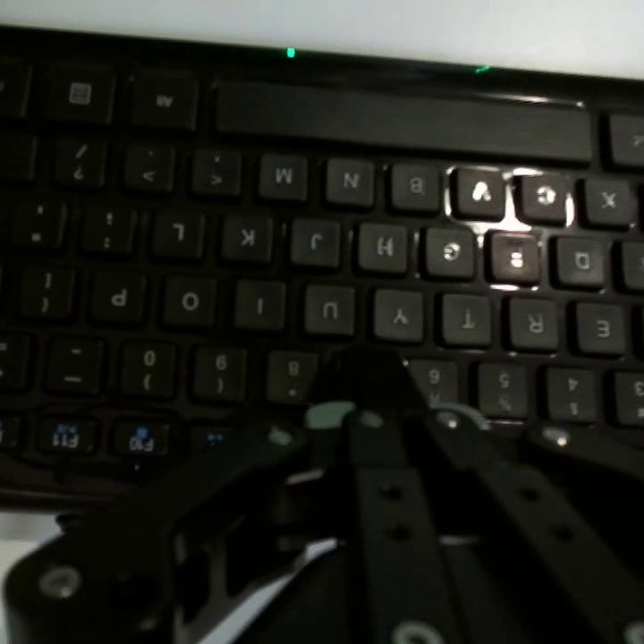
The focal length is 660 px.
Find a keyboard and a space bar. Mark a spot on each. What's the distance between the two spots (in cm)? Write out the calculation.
Keyboard: at (41, 242), depth ~ 17.7 cm
Space bar: at (495, 128), depth ~ 19.2 cm
Difference in the image plane ~ 13.3 cm
Depth difference = 19.2 - 17.7 = 1.5 cm
Straight-line distance = sqrt(difference in the image plane**2 + depth difference**2) = sqrt(13.3**2 + 1.5**2) = 13.4 cm
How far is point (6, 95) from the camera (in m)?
0.185
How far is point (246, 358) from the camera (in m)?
0.174
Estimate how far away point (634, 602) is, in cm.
7.4
